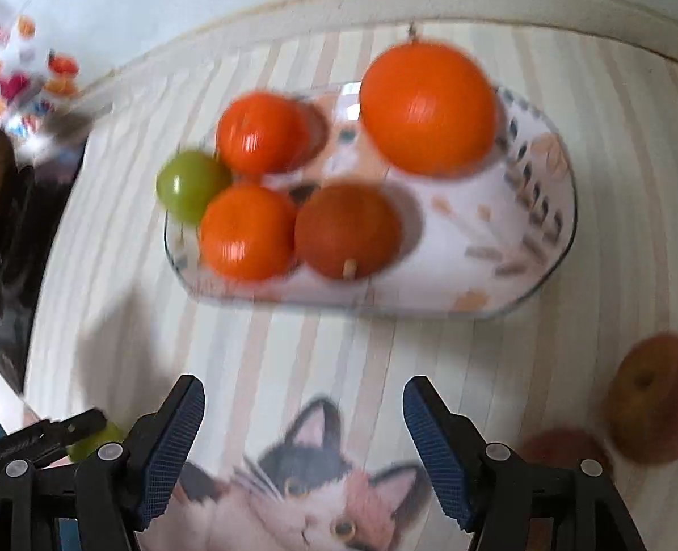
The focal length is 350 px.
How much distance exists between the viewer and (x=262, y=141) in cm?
20.6

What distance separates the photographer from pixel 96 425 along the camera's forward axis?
0.639ft

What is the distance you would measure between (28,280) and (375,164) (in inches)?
20.25

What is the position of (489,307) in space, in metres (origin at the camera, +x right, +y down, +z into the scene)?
(0.075, 0.015, 0.162)

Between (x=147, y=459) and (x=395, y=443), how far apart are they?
148 mm

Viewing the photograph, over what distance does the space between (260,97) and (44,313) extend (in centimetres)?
39.4

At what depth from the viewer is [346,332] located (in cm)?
20.9

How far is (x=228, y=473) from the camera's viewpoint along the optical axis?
206 millimetres

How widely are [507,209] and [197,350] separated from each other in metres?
0.230

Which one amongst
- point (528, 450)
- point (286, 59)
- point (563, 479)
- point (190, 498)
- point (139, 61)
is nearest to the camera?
point (563, 479)

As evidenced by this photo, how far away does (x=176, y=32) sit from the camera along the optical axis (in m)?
0.307

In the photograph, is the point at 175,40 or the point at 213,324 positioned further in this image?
the point at 175,40

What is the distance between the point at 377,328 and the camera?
0.671ft

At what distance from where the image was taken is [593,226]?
0.574 feet

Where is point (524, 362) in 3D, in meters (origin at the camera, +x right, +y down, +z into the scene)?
(0.104, 0.046, 0.171)

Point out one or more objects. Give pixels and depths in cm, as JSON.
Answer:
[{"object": "plate", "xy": [531, 268], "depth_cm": 16.3}, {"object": "dark cooktop", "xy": [3, 268], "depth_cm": 33.9}, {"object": "green apple", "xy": [190, 184], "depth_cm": 21.1}]

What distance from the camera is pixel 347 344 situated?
0.207m

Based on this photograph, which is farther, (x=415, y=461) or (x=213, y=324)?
(x=213, y=324)
